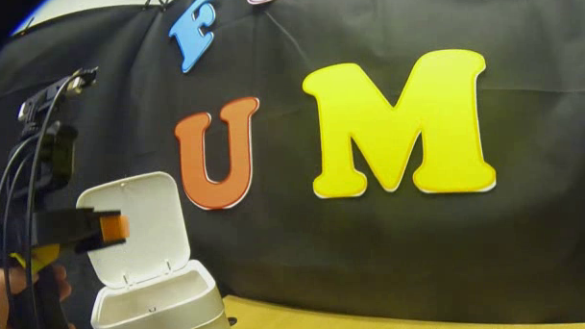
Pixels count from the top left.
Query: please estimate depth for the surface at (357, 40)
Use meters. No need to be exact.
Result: Estimated at 0.62 meters.
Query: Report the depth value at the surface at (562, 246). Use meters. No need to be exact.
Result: Somewhere near 0.38 meters.
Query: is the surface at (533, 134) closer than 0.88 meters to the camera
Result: yes
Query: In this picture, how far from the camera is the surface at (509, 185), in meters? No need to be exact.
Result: The surface at (509, 185) sits about 0.44 meters away.
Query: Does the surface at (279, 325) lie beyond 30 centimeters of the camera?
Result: yes
